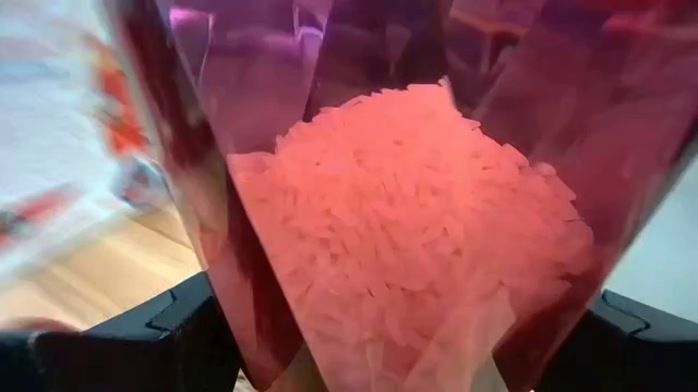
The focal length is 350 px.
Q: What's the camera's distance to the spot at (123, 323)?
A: 0.061 m.
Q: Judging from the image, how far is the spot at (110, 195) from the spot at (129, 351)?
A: 0.437 m.
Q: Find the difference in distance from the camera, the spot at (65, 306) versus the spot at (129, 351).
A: 0.293 m.
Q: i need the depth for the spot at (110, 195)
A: 0.410 m.
